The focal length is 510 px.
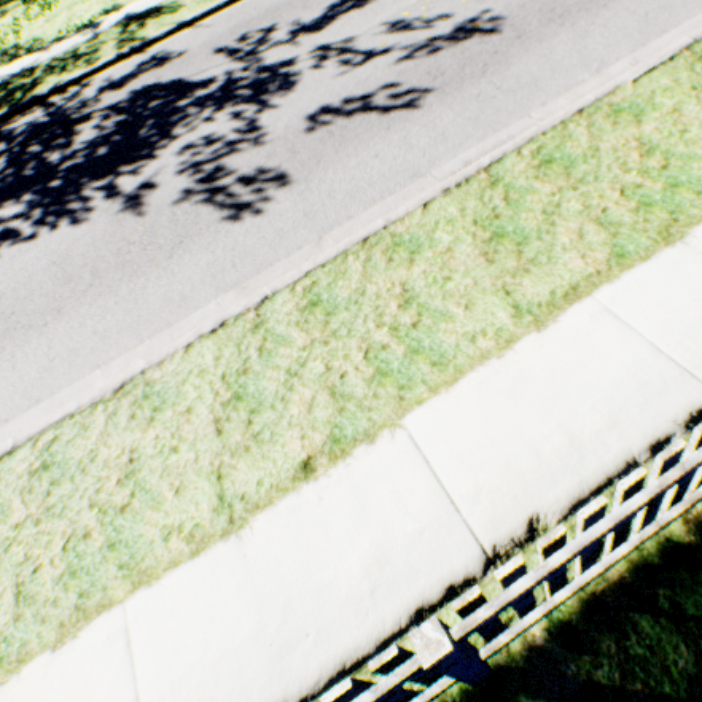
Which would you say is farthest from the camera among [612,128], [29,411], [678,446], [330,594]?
[29,411]

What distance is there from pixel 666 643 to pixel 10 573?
4.47 meters

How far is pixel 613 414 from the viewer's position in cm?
323

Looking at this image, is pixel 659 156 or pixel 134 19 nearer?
pixel 659 156

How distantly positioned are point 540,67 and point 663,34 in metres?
1.43

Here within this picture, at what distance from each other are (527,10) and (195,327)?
631 centimetres

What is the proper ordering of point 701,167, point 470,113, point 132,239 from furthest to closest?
point 132,239
point 470,113
point 701,167

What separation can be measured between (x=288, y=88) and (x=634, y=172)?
5.40m

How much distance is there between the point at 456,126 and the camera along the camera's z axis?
228 inches

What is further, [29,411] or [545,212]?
[29,411]

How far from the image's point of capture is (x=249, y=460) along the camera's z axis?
401cm

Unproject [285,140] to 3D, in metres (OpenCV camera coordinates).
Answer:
(-0.85, -2.83, 6.80)

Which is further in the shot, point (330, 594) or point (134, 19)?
point (134, 19)

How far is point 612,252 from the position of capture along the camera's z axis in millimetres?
3929

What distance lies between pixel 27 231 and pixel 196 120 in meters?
2.90

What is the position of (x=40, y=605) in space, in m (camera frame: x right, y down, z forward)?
(-2.17, 1.79, 3.93)

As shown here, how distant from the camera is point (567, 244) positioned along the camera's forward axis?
4.12m

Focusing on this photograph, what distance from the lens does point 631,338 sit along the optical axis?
348 cm

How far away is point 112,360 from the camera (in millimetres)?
5397

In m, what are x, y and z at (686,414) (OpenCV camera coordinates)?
(2.14, 0.40, 3.07)

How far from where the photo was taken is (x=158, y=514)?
4.02 meters

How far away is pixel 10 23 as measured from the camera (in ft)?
52.5

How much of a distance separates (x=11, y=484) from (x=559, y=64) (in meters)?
7.20
